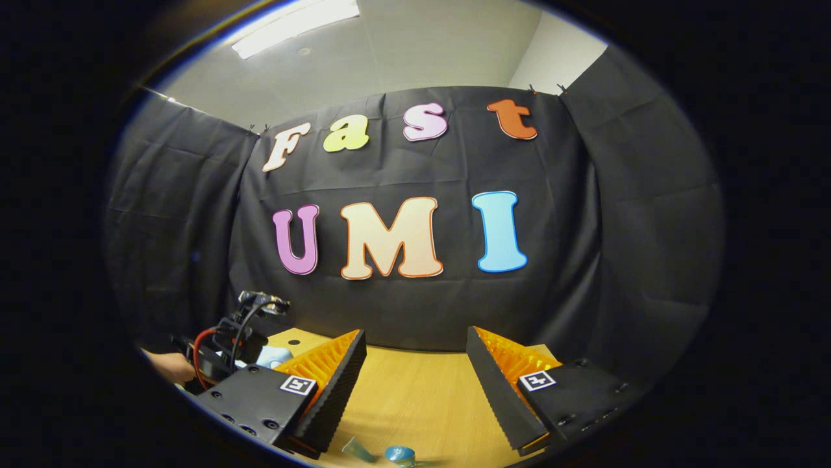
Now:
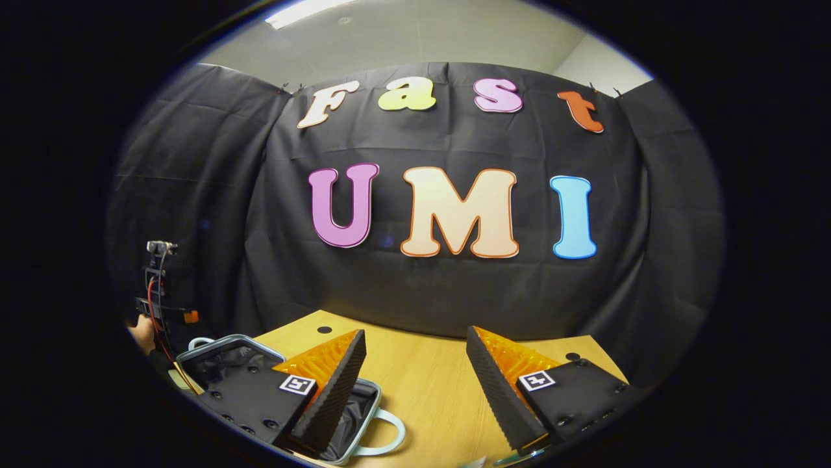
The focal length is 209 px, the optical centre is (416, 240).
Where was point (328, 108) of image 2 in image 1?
[286, 152]
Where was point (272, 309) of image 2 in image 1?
[256, 328]
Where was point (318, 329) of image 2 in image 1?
[288, 342]
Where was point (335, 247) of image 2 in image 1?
[296, 274]
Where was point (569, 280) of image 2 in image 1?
[500, 292]
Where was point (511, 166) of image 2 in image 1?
[433, 192]
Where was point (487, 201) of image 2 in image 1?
[410, 227]
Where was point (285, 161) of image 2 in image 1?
[255, 202]
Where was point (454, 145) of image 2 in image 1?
[382, 179]
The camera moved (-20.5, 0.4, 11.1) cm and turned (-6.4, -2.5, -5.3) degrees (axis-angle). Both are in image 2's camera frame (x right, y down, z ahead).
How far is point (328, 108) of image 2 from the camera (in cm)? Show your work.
In image 1: (286, 152)
Lens distortion: too large to triangulate
Depth ~ 75.9 cm
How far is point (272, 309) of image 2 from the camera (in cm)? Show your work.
In image 1: (256, 328)
Lens distortion: too large to triangulate
Depth ~ 80.5 cm
